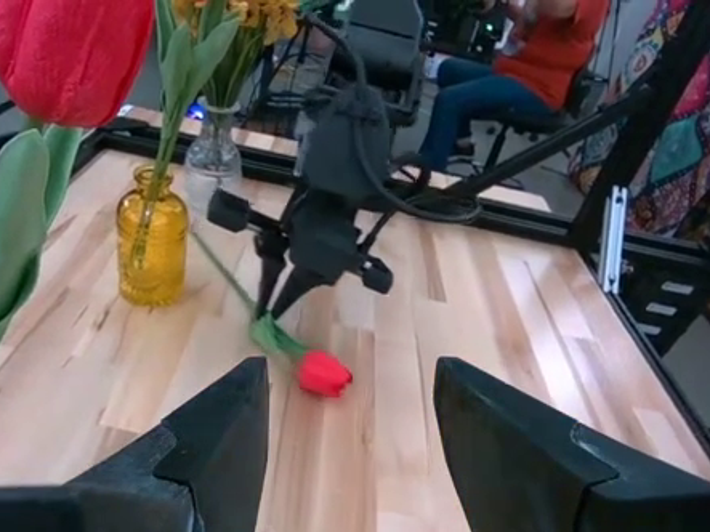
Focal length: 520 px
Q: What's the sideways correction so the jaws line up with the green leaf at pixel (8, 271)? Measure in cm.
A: Just about 10cm to the left.
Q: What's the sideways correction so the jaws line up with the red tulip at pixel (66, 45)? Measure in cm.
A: Just about 6cm to the left.
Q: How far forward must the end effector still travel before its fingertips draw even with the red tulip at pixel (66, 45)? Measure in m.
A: Roughly 0.02m.
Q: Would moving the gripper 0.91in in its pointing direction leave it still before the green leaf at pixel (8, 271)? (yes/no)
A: yes
